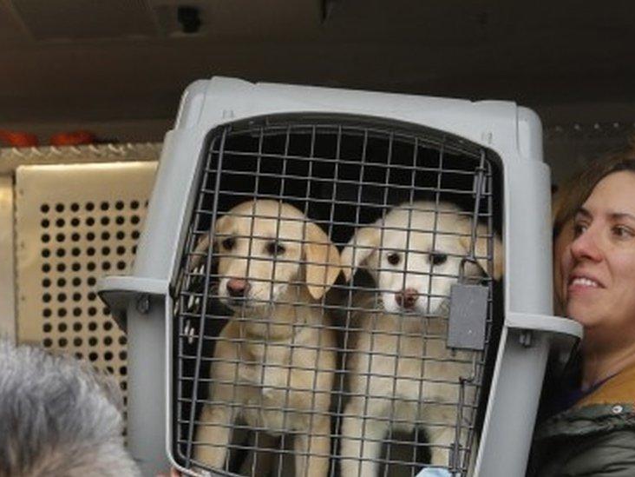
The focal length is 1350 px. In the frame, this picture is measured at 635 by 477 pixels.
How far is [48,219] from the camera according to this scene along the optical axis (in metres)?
2.87

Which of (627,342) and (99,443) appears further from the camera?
(627,342)

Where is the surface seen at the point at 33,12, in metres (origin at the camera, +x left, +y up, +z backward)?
(0.54, 0.43, -2.57)

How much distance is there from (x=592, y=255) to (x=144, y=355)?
2.42 feet

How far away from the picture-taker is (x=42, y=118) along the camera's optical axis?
3.23 m

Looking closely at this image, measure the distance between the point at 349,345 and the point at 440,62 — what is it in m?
1.20

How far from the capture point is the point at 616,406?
1.90m

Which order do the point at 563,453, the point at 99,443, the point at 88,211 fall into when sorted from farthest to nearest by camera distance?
the point at 88,211 → the point at 563,453 → the point at 99,443

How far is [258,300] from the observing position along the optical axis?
184cm

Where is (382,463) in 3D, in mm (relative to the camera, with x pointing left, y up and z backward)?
(-85, -296, -1781)

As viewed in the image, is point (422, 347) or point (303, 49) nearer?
point (422, 347)

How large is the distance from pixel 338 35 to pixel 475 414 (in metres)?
1.29

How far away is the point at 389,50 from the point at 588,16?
0.47m

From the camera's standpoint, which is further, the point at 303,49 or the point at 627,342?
the point at 303,49

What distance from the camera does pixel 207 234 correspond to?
5.79 feet

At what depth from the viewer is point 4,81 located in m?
3.05

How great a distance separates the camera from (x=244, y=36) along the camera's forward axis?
9.20 feet

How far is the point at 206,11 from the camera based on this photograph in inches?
104

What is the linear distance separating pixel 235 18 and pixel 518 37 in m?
0.60

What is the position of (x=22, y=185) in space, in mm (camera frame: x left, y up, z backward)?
(632, 114, -2896)

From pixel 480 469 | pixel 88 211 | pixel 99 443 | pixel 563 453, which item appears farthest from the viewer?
pixel 88 211

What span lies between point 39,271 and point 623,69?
135 cm

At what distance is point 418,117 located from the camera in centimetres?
173
